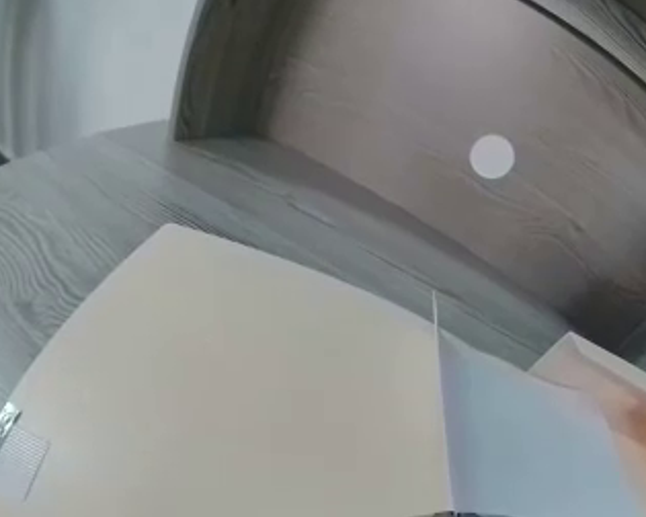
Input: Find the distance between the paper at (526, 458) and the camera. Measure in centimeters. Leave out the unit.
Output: 13.2
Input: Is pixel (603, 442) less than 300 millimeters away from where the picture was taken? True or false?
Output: true
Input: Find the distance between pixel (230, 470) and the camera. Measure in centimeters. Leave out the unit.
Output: 11.3
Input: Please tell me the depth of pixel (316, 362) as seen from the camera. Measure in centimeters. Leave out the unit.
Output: 16.5
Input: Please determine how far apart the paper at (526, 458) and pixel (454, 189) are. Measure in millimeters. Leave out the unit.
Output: 313
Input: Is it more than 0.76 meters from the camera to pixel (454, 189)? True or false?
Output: false
